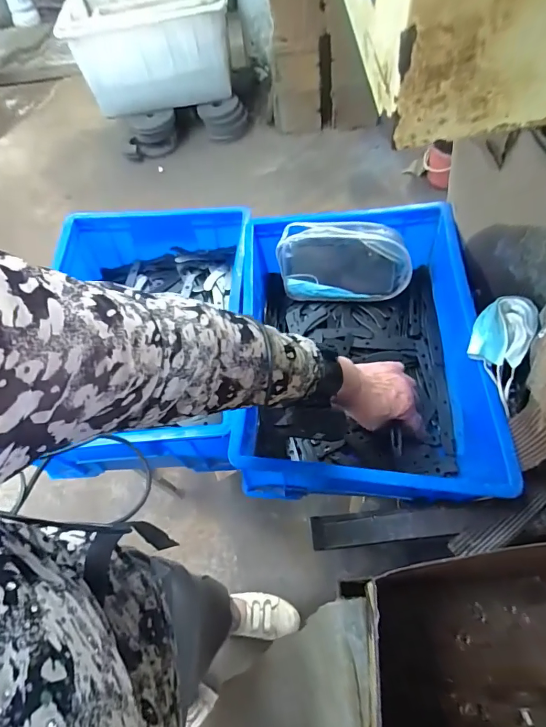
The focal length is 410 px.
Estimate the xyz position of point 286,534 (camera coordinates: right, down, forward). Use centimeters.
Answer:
(3.8, 48.8, 116.1)

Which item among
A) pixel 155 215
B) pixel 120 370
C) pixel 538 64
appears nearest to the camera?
pixel 120 370

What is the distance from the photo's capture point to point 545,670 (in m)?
0.43

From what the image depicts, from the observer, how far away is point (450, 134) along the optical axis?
0.892ft

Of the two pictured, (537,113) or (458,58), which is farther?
(537,113)

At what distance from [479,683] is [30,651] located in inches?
18.84

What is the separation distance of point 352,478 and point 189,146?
2140 millimetres

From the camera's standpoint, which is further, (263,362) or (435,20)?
(263,362)

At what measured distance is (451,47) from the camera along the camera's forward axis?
0.23 m

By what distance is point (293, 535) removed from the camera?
1150 millimetres

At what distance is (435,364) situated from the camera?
1.975 feet

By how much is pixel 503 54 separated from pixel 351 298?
44.1 centimetres

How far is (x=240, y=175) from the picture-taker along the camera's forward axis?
2.04 m

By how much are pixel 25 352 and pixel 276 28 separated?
217.6 centimetres

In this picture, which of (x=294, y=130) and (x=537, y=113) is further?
(x=294, y=130)

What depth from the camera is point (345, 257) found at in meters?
0.64

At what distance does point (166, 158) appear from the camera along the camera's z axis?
2.13 metres

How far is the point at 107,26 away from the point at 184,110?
0.42 meters

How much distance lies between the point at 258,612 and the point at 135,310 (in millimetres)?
1024

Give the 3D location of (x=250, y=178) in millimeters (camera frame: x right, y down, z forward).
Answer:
(-112, -908, 2027)

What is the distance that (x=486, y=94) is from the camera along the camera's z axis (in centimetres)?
24.9

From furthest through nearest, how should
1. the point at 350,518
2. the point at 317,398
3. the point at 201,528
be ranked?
the point at 201,528 → the point at 350,518 → the point at 317,398

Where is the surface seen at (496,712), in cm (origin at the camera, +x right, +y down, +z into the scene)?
(20.3, 31.9, 37.2)
